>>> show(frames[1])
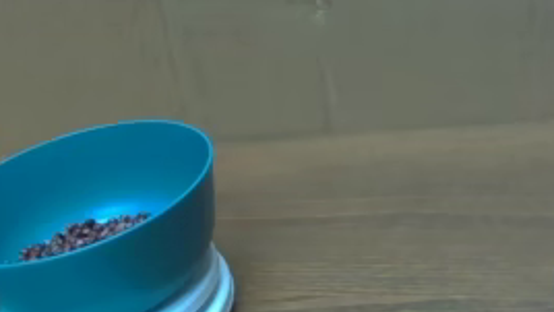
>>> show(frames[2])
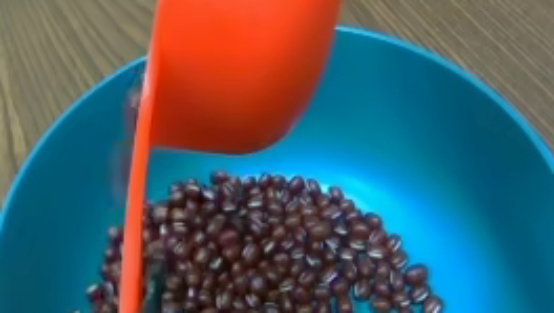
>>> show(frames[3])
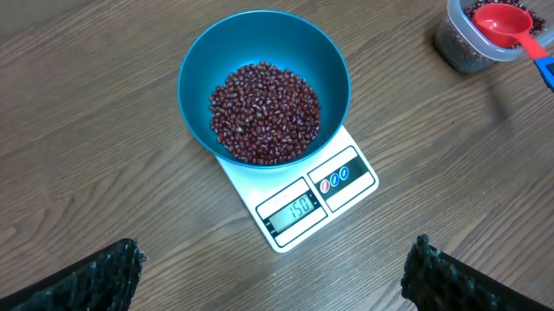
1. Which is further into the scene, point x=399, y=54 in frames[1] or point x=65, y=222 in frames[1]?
The more distant is point x=399, y=54 in frames[1].
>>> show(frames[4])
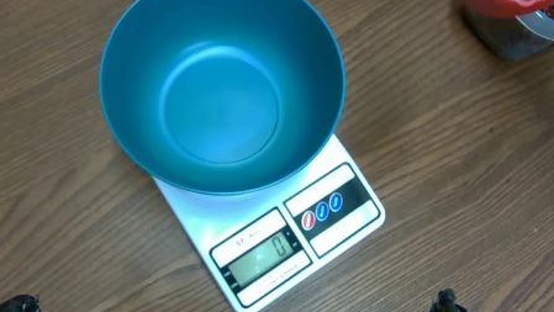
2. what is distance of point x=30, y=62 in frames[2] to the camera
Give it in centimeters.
Looks like 39.5 cm.
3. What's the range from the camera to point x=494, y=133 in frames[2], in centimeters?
Approximately 22.8 cm.
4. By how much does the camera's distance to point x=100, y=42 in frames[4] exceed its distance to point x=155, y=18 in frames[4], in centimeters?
Point x=100, y=42 in frames[4] is farther by 8.1 cm.
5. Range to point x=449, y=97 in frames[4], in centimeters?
Maybe 41.3 cm.
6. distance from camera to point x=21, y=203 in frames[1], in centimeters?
The depth is 44.4 cm.
